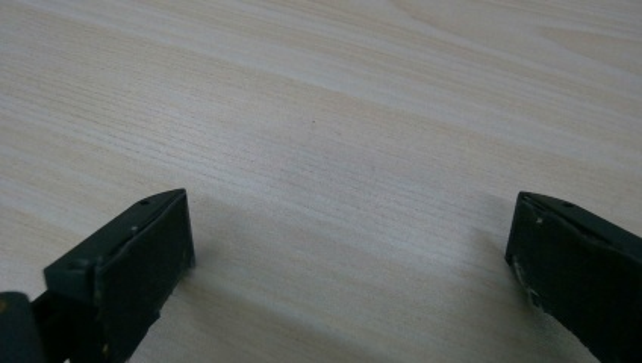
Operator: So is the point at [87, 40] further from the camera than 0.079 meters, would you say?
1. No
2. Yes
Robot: 2. Yes
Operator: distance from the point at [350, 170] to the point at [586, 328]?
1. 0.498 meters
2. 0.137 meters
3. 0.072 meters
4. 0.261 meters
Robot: 3. 0.072 meters
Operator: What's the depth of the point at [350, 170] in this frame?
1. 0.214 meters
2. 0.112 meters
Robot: 2. 0.112 meters
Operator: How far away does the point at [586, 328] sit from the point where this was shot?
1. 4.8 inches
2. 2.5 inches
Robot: 2. 2.5 inches
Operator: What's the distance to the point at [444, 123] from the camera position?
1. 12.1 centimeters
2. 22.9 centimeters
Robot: 1. 12.1 centimeters
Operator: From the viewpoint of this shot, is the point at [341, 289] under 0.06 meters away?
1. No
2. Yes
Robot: 1. No
